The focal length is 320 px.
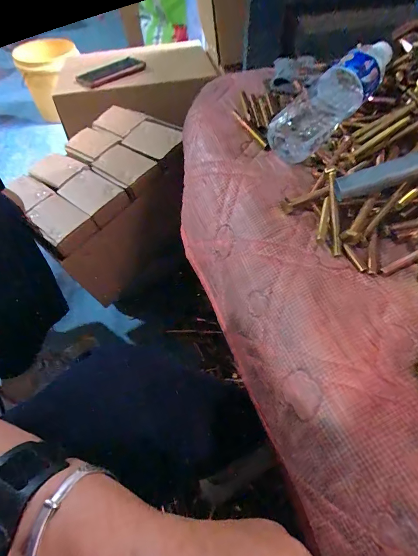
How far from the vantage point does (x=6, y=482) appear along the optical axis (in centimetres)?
18.1

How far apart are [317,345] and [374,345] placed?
0.150 ft

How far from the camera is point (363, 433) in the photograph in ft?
0.764

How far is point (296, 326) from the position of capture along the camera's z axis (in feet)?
0.969

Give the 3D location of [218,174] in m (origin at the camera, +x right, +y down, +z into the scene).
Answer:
(0.012, -0.132, 0.411)

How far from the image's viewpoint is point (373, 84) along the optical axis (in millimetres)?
420

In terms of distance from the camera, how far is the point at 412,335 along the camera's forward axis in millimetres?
276

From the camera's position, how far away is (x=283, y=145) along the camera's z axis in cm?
40.4

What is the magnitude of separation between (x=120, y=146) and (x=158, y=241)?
0.197 metres

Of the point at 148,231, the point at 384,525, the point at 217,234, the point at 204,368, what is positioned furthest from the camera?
the point at 204,368

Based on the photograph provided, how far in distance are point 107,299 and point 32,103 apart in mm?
1200

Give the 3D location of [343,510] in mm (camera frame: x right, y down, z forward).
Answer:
(94, 163, 227)

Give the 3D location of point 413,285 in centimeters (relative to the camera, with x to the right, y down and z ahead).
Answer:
(19.6, 0.7, 31.1)

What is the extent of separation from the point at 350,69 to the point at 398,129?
9.4cm

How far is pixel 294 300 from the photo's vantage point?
30.7 centimetres

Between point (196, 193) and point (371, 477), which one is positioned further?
point (196, 193)

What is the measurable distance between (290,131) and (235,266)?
183mm

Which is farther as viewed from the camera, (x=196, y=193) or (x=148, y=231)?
(x=148, y=231)

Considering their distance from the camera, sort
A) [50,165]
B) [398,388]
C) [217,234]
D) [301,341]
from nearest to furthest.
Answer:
[398,388] → [301,341] → [217,234] → [50,165]

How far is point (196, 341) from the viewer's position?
0.804 m

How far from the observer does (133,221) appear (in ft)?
1.822

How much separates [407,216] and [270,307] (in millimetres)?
181
